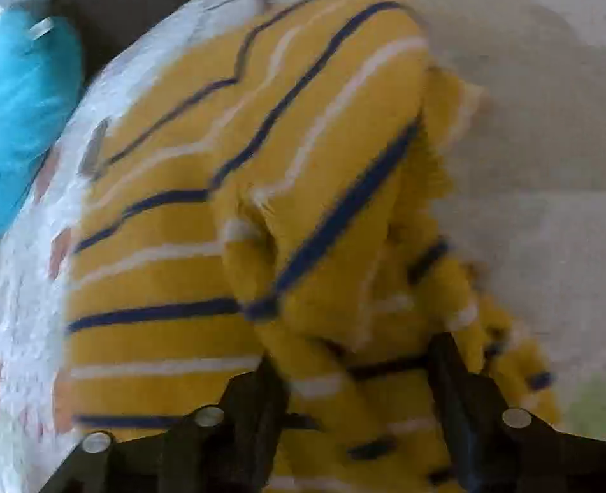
- Tell me which of the surface at (68, 108) and the surface at (579, 220) is more distant from the lens.
- the surface at (68, 108)
- Can you tell how far the surface at (480, 486) is from the camera?
- 5.9 cm
- Tell me the distance from the camera to the surface at (494, 54).
- 16.4 cm
- Looking at this photo, what's the depth of the surface at (318, 58)?
- 10.8 cm
- The surface at (531, 311) and the surface at (107, 234): which of them is farther from the lens?
- the surface at (107, 234)
- How far is it from the surface at (68, 108) over to the surface at (494, 54)?
- 54.1 cm
